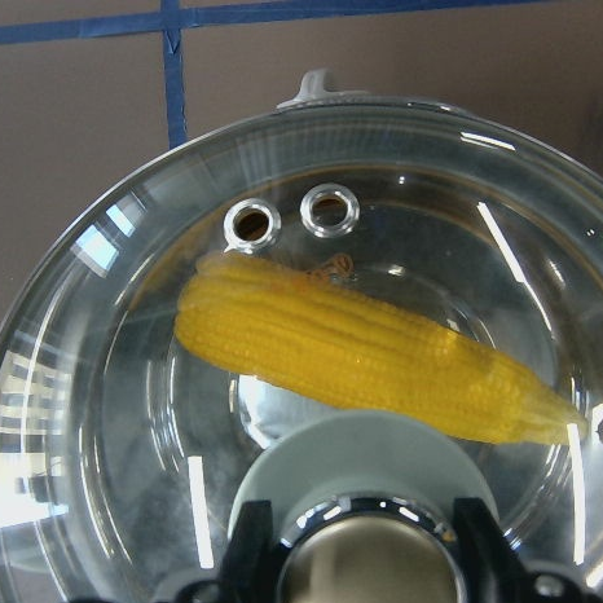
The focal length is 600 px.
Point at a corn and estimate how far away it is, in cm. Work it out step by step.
Location: (337, 346)
Edges: (183, 292), (585, 428)
Apparent size = √((585 - 183)² + (428 - 292)²) = 424 px
Real size ≈ 17.4 cm
Depth = focal length × real size / apparent size = 600 × 17.4 / 424 = 24.6 cm
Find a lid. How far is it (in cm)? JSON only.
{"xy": [115, 443], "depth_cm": 24.2}
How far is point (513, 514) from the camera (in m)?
0.281
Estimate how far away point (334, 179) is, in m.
0.213
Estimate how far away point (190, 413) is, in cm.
27.6
